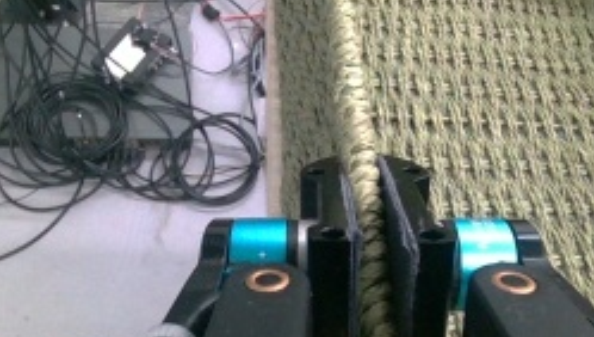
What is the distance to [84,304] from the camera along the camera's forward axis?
83.1 centimetres

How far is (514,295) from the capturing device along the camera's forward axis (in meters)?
0.072

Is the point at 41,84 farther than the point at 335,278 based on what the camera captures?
Yes

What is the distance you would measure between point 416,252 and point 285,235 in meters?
0.023

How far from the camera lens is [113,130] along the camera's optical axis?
969 millimetres

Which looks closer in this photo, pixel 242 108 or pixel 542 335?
pixel 542 335

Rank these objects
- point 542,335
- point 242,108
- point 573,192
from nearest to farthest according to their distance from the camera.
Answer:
1. point 542,335
2. point 573,192
3. point 242,108

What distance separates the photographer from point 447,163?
24.8 cm

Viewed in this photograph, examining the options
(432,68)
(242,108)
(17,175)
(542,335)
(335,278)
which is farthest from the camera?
(242,108)

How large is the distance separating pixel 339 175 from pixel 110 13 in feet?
3.919

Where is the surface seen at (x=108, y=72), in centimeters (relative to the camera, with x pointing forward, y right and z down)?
(99.0, -35.1, -17.7)

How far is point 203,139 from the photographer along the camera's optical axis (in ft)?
3.399

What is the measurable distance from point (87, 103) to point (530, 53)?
0.864 m

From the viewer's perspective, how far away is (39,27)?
991 mm

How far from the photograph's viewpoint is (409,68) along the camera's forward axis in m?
0.284

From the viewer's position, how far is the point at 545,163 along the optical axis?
0.841ft

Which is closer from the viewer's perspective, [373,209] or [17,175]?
[373,209]

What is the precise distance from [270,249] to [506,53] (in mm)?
259

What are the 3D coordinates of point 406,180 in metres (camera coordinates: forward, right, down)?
(0.103, 0.022, 0.002)

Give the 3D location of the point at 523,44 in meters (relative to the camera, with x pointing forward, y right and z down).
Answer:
(0.308, 0.135, -0.074)

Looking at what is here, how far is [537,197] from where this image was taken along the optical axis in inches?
9.61

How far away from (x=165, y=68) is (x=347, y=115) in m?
1.004

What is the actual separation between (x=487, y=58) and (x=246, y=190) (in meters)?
0.727
